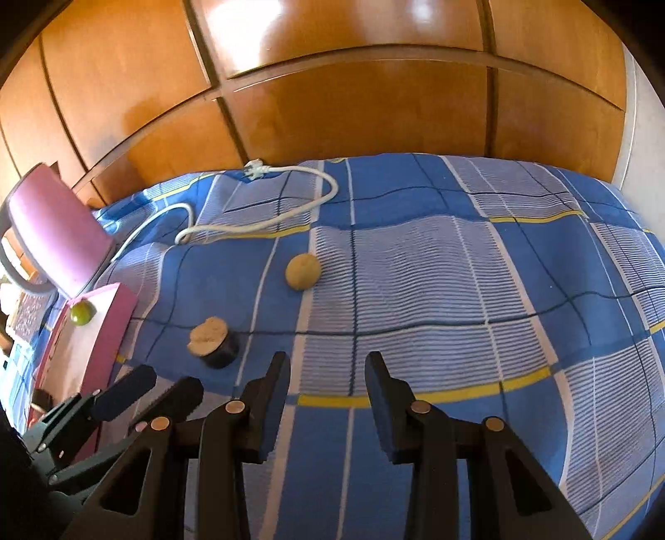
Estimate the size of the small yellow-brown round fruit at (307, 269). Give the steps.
Real size ≈ 2.8 cm
Endpoints: (286, 278), (320, 265)
Apparent size = √((320 - 286)² + (278 - 265)²) = 36 px
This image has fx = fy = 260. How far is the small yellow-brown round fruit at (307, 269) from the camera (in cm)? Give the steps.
Distance from the camera = focal length × real size / apparent size = 260 × 2.8 / 36 = 20.2 cm
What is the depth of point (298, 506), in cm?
10.0
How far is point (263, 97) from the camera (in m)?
0.27
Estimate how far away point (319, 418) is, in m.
0.13
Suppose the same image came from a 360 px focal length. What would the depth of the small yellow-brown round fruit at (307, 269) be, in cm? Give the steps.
Distance from the camera = focal length × real size / apparent size = 360 × 2.8 / 36 = 28.0 cm
